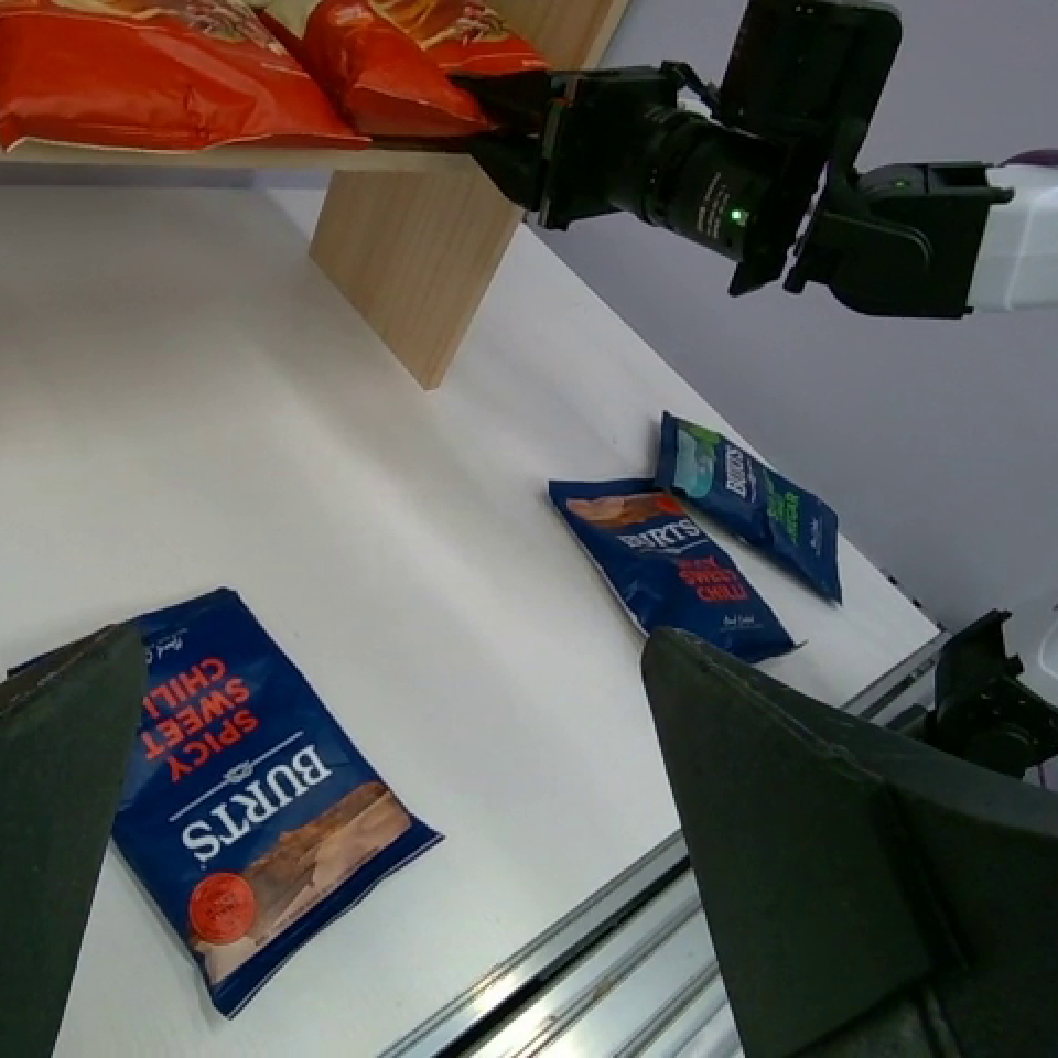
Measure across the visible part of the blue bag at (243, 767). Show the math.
Real size ~ 12.0 cm
Endpoints: (130, 864), (320, 703)
Apparent size = sqrt((320 - 130)**2 + (864 - 703)**2) = 249 px
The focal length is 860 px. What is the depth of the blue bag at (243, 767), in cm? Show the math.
Depth = focal length * real size / apparent size = 860 * 12.0 / 249 = 41.4 cm
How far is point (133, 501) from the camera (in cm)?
54.2
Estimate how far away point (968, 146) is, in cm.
74.2
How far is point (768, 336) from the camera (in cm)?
91.9
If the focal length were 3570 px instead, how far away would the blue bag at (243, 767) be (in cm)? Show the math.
Depth = focal length * real size / apparent size = 3570 * 12.0 / 249 = 172.0 cm
